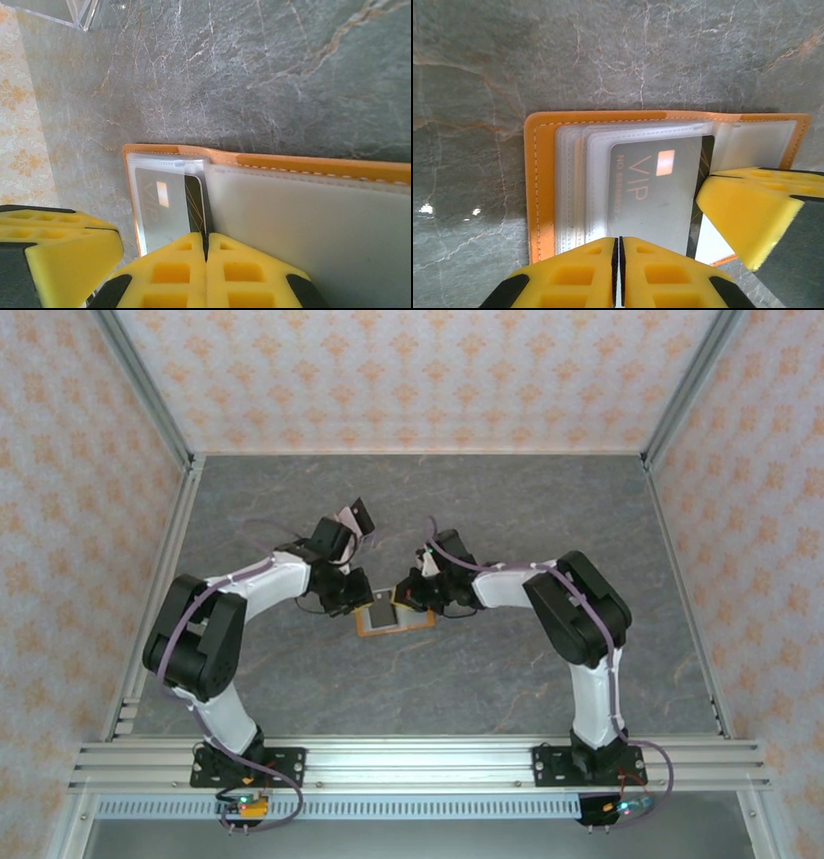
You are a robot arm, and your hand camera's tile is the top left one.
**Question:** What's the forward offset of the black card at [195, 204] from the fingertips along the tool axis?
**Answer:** 11 millimeters

